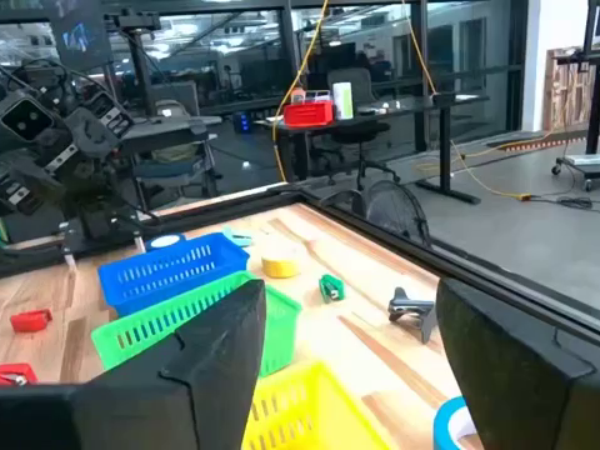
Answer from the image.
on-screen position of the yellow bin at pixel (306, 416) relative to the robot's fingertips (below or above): below
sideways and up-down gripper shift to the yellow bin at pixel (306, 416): left: 18 mm; down: 167 mm
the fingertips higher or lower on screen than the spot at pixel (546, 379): higher
